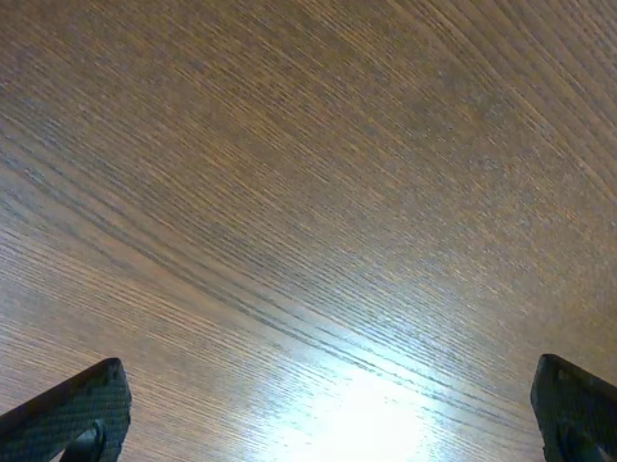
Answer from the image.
Estimate the distance from the camera to the spot at (480, 291). Round it. 9 inches.
Kindly provide the distance between the spot at (348, 150) and the spot at (590, 155). Round it. 5 inches.
From the camera, how far is the spot at (590, 155)? Round it. 9 inches.
